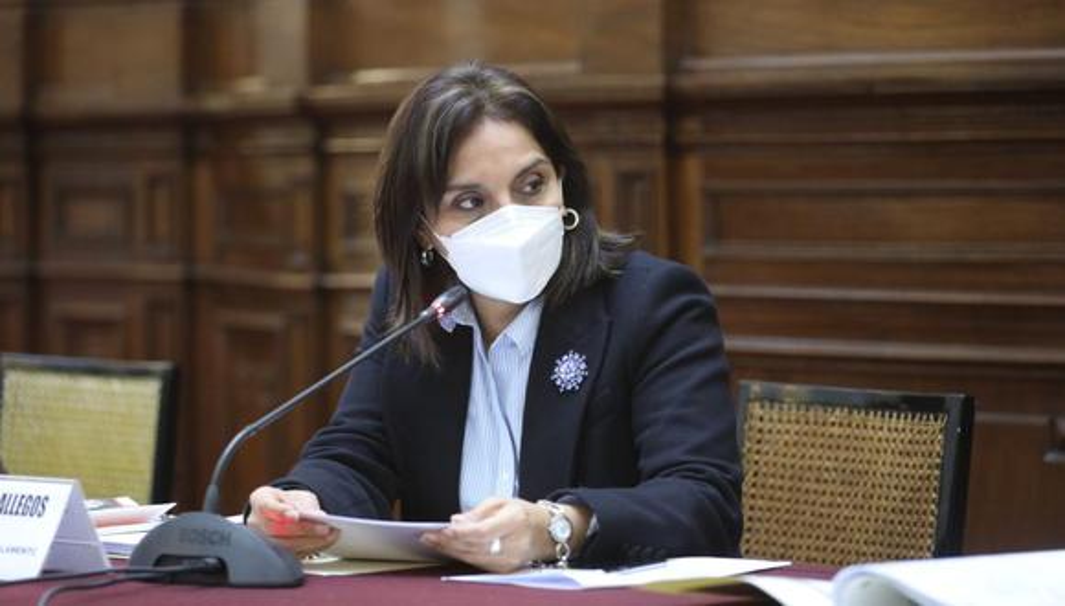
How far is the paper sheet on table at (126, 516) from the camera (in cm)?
486.3
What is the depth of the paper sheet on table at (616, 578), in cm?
400.4
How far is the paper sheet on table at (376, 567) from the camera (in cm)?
426.6
